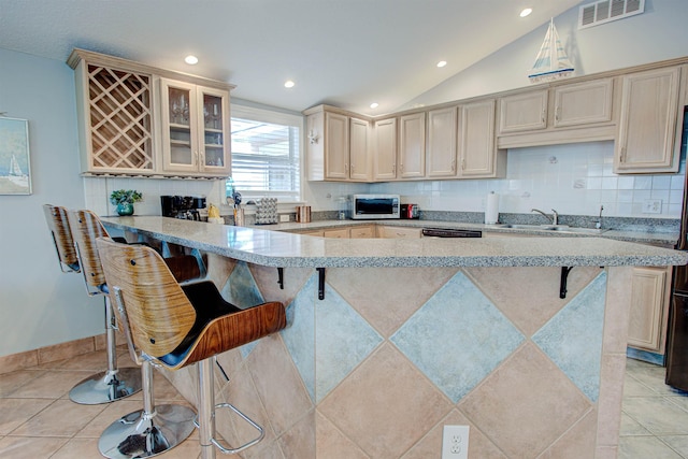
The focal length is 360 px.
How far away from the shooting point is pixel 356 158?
4.50m

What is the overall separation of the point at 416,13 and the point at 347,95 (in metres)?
1.28

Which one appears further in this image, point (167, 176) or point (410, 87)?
point (410, 87)

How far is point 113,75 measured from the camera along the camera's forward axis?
106 inches

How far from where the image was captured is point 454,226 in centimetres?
378

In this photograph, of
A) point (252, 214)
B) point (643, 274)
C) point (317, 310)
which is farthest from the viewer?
point (252, 214)

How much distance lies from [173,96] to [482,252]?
2.87 meters

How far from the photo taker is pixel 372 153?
4.70 metres

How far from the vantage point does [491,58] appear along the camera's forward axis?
3924 mm

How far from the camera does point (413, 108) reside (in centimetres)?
449

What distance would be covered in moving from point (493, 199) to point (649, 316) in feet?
5.45

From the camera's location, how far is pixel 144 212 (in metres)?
3.16

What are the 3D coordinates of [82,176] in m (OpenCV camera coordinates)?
(-2.05, -0.41, 2.84)

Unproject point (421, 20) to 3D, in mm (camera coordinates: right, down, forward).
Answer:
(662, -1772, 3070)

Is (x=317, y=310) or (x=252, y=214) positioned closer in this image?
(x=317, y=310)

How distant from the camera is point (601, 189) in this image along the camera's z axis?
3338 mm

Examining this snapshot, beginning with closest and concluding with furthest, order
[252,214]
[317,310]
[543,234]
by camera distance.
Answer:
[317,310], [543,234], [252,214]

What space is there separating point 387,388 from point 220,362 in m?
0.98

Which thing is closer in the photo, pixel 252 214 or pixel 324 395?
pixel 324 395

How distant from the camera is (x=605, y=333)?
1259 millimetres

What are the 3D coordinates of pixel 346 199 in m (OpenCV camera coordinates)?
(0.04, -0.40, 4.84)

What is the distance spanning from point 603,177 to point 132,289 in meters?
3.81

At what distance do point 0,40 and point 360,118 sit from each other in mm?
3274
